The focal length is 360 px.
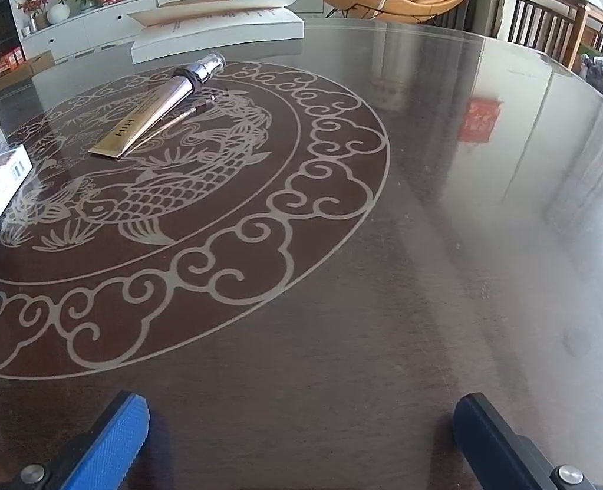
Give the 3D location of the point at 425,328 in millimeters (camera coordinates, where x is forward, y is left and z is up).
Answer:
(132, -48, -31)

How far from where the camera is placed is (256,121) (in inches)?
9.41

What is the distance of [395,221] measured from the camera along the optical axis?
172 millimetres

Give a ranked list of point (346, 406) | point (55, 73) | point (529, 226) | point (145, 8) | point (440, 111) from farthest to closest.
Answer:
point (145, 8), point (55, 73), point (440, 111), point (529, 226), point (346, 406)

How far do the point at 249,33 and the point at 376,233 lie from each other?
344mm

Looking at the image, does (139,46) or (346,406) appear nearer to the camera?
(346,406)

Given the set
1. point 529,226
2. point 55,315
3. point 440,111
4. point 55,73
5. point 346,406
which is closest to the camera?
point 346,406

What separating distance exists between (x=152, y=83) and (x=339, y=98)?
0.182 meters

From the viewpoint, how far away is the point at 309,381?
0.117m

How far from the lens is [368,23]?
1.567 ft

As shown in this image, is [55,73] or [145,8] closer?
[55,73]

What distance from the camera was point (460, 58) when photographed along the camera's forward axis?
38.6 centimetres

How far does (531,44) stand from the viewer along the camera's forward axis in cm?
166.6

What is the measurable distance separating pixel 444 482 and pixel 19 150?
0.316m

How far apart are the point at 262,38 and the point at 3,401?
431mm

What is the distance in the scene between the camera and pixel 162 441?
3.97 inches

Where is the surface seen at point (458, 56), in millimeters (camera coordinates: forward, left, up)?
(392, -200, 249)

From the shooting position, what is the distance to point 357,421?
107 mm

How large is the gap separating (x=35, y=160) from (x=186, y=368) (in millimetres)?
235

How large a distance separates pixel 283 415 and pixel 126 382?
0.059 m

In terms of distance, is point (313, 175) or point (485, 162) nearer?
point (313, 175)

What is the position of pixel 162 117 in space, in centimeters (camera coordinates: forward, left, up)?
(24.7, 10.2, 9.8)

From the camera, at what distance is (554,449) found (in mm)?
94
